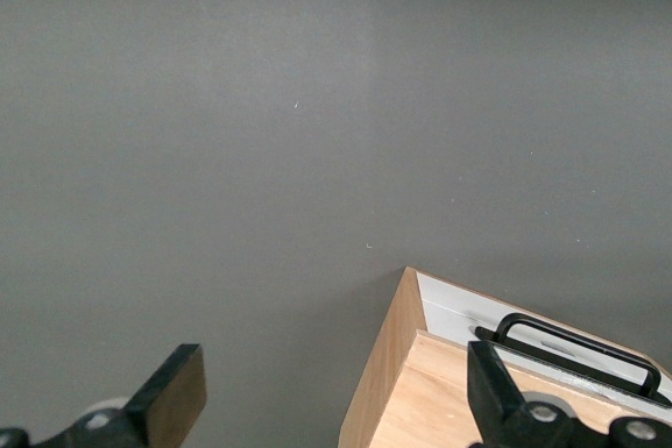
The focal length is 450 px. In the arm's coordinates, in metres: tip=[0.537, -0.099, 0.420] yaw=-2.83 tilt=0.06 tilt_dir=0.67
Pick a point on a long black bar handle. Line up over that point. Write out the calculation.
Long black bar handle: pixel (514, 319)
Going straight down, the gripper lands at: (376, 213)
Error right in the image ~ 0.138 m
Error up in the image ~ -0.083 m
Image right, in the arm's axes = (cos(yaw), sin(yaw)) = (cos(-2.83), sin(-2.83)) = (-0.952, -0.307)
Image up, in the arm's axes = (-sin(yaw), cos(yaw)) = (0.307, -0.952)
Move = error right * image right + error up * image up = 0.138 * (-0.952, -0.307) + (-0.083) * (0.307, -0.952) = (-0.157, 0.037) m
Target = tip + move = (0.537, -0.099) + (-0.157, 0.037) = (0.380, -0.062) m
Distance to move = sqrt((-0.157)**2 + 0.037**2) = 0.161 m
Already lined up (within 0.02 m)? 0.161 >= 0.02, so no
